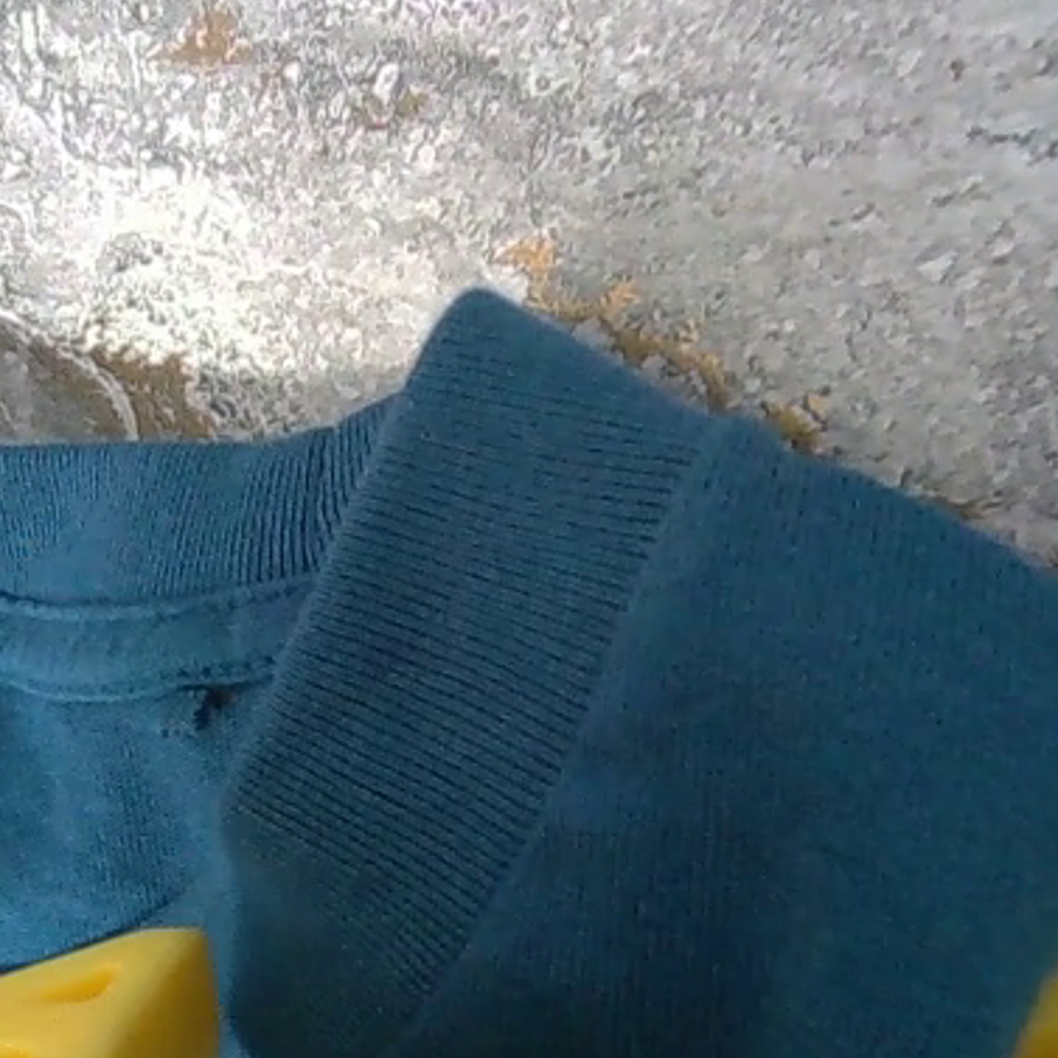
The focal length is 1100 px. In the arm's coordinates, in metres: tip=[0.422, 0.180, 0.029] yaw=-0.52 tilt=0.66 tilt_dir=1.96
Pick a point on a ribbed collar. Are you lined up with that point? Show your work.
Ribbed collar: pixel (439, 641)
Spot straight below the gripper: (482, 971)
Error right in the picture ≈ 0.001 m
Error up in the picture ≈ 0.030 m
Picture right, in the arm's axes = (cos(yaw), sin(yaw)) = (cos(-0.52), sin(-0.52)) = (0.868, -0.497)
Picture up, in the arm's axes = (-sin(yaw), cos(yaw)) = (0.497, 0.868)
Move = error right · picture right + error up · picture up = 0.001 · (0.868, -0.497) + 0.030 · (0.497, 0.868) = (0.016, 0.026) m
New position = tip + move = (0.422, 0.180) + (0.016, 0.026) = (0.438, 0.206) m
Distance to move = √(0.016² + 0.026²) = 0.031 m
Lined up (within 0.02 m)? 0.031 ≥ 0.02, so no
